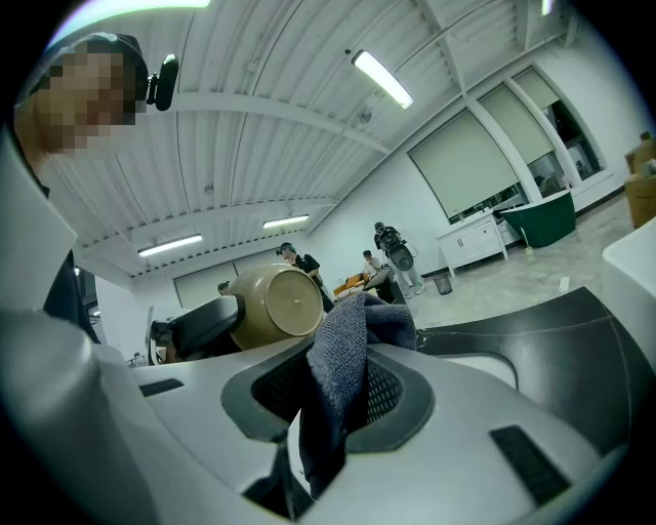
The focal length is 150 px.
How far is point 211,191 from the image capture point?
189.1cm

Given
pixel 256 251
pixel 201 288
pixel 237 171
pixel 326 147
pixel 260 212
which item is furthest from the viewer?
pixel 256 251

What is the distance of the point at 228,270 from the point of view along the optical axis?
3.830m

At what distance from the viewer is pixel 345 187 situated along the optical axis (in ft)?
12.205

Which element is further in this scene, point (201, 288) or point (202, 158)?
point (201, 288)

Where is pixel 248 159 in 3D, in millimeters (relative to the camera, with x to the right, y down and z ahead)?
(-1108, -1420, 1765)

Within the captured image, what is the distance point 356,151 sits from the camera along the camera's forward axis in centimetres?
258.8

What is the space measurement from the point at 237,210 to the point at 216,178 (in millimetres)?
823

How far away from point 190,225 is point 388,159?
4111mm

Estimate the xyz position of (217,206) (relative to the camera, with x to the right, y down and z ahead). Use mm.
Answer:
(-1947, -978, 2289)

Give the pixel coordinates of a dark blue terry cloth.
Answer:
(343, 370)

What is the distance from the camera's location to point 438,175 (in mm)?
2423

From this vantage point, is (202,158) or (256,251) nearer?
(202,158)

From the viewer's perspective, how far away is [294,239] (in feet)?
16.883

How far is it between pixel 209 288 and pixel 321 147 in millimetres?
4133

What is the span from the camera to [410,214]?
3.009 metres

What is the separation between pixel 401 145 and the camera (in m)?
2.664

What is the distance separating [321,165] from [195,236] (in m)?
2.615
